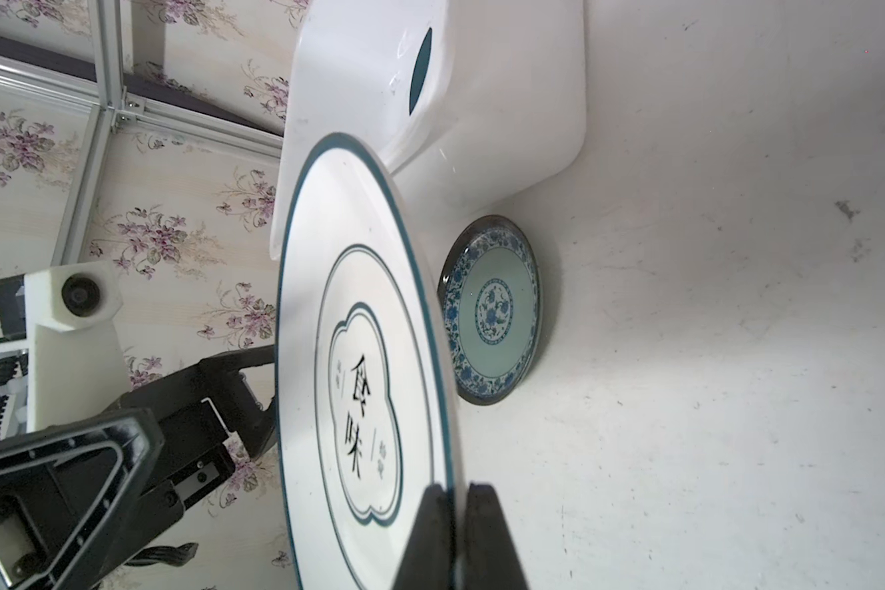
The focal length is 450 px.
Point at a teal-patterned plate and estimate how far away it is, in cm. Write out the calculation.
Location: (487, 290)
Edge pixels: (475, 220), (510, 390)
Span in pixels = √((510 − 475)² + (390 − 220)²) = 174 px
Actual span ≈ 14.7 cm
Distance = focal length × actual span ÷ span in pixels = 450 × 14.7 ÷ 174 = 38.0 cm
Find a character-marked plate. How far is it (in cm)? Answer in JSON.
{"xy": [363, 357], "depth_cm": 15.7}
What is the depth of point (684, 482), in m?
0.240
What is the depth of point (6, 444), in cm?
19.0
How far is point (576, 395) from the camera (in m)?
0.310
